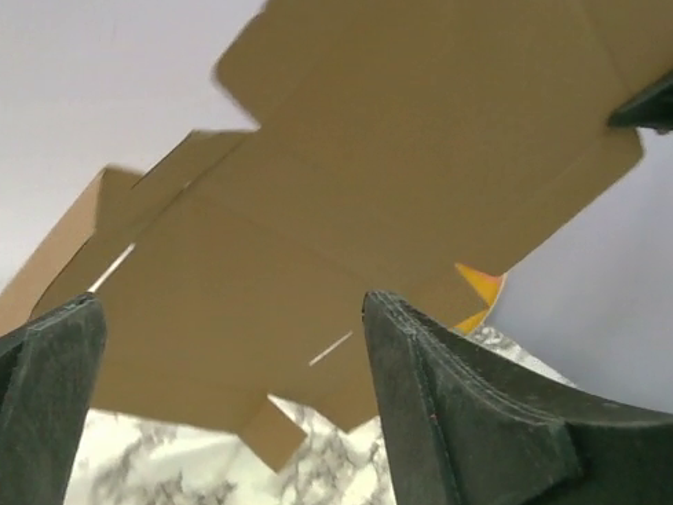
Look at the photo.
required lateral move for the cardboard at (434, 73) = right
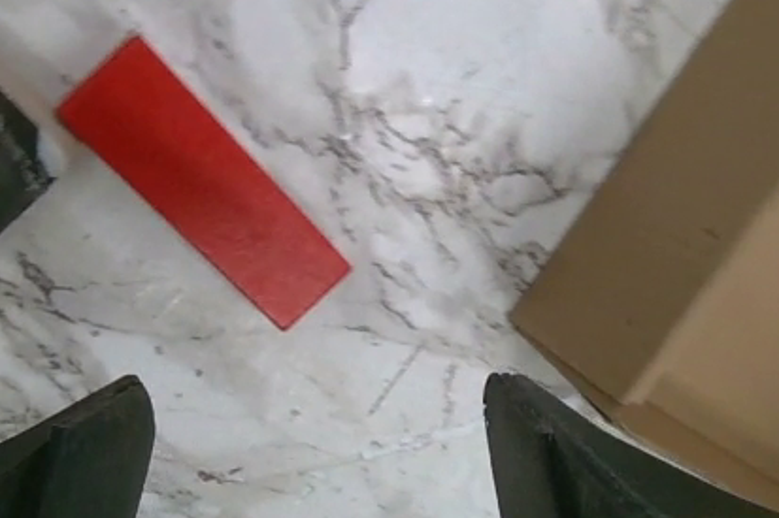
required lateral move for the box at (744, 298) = right
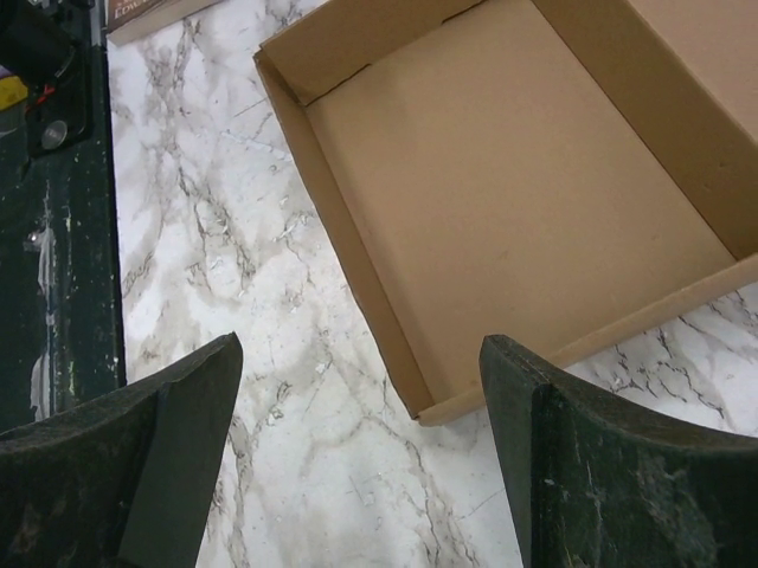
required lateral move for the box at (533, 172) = right
